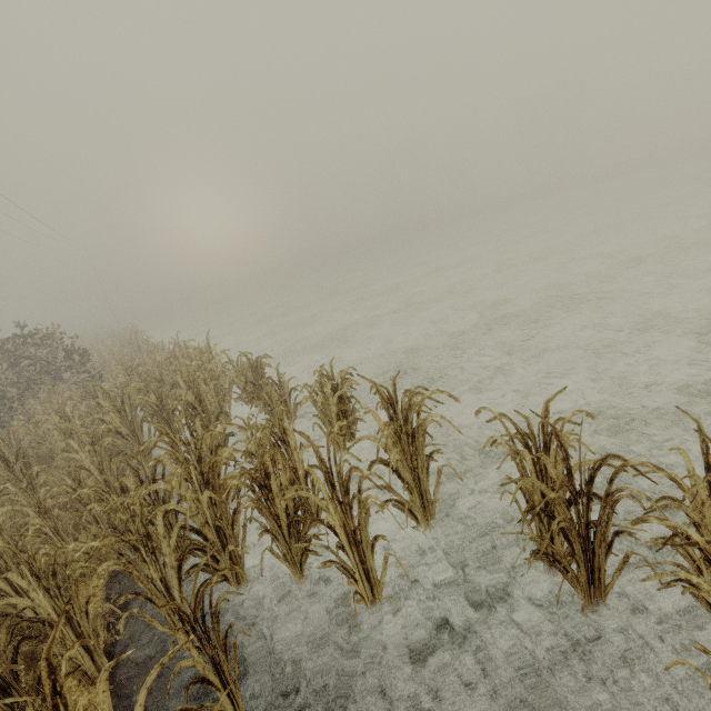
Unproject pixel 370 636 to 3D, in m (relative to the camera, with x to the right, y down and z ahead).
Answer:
(0.13, 2.47, 3.13)

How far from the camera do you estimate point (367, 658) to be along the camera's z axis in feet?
9.73

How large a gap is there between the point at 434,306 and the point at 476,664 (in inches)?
458

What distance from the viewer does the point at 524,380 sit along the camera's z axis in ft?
21.3

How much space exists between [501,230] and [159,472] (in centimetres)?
3169

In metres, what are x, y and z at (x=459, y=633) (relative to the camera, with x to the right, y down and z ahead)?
(0.86, 2.31, 2.96)

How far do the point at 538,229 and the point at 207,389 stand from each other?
25170 millimetres

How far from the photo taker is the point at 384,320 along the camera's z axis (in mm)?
13531

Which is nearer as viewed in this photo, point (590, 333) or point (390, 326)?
point (590, 333)

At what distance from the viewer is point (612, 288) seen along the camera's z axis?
960 centimetres

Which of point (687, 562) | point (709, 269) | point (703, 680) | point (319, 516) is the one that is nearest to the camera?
point (703, 680)

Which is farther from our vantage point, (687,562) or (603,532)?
(687,562)

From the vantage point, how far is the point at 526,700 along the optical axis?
2447mm

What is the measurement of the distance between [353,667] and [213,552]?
1899mm

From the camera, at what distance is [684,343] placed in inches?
240

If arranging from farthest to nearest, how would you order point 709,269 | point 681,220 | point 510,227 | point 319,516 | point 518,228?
point 510,227 > point 518,228 > point 681,220 > point 709,269 > point 319,516

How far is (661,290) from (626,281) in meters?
1.37

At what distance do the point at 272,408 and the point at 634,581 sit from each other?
5293mm

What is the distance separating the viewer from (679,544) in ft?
5.24

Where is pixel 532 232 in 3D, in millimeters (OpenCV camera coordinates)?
(11861, -8217, 23797)

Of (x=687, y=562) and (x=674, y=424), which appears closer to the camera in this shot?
(x=687, y=562)

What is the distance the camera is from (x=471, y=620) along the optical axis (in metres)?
3.03
